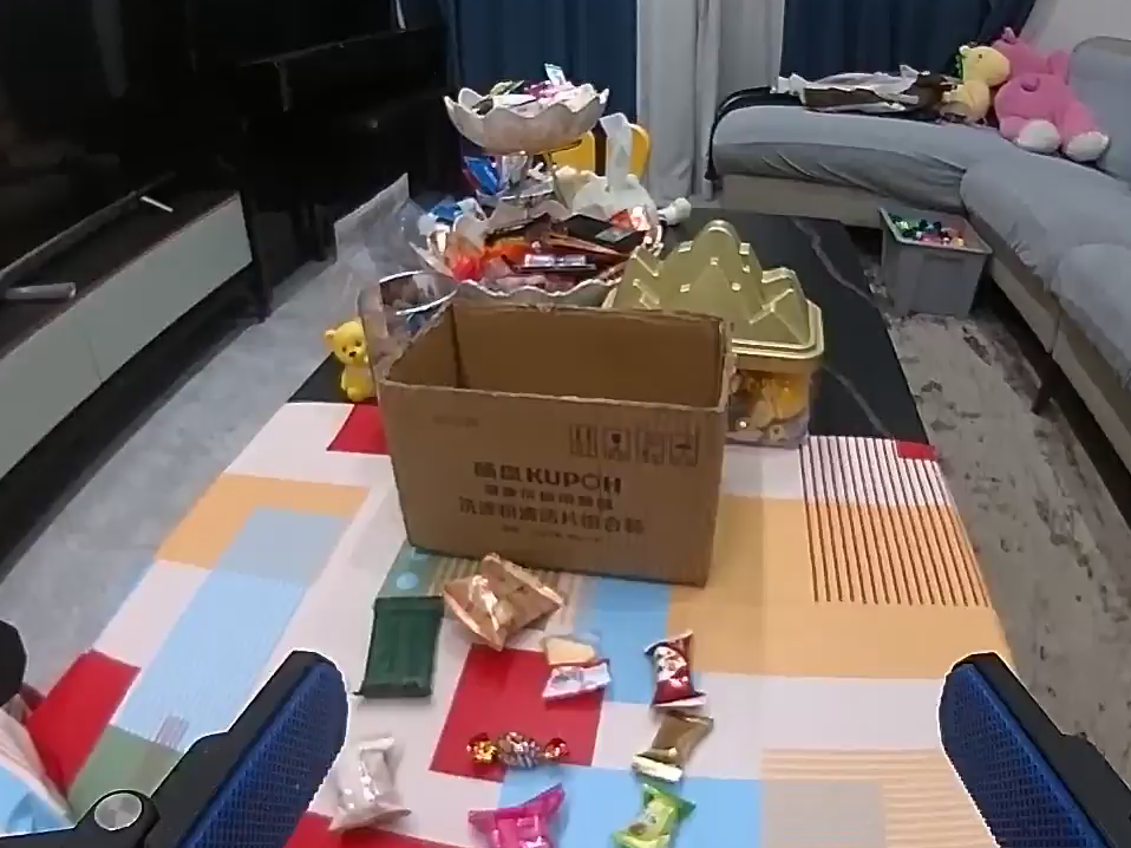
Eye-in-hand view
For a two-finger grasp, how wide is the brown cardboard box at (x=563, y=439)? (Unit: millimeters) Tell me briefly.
Roughly 232 millimeters.
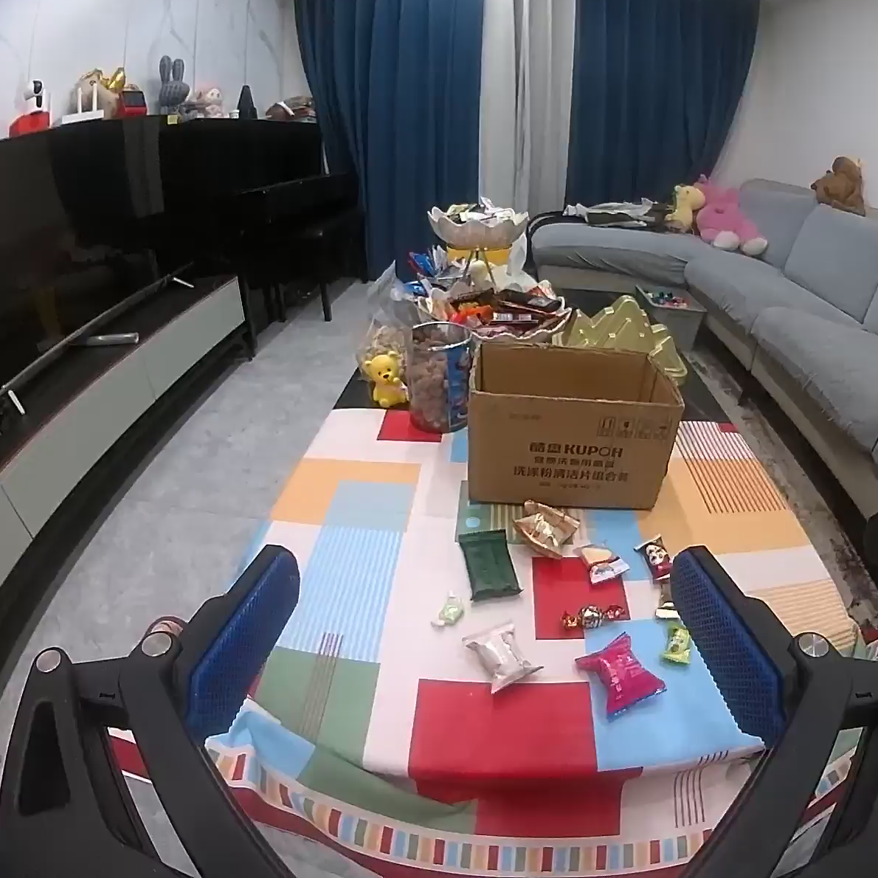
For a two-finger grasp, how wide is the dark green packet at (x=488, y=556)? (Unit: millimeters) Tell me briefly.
Roughly 47 millimeters.
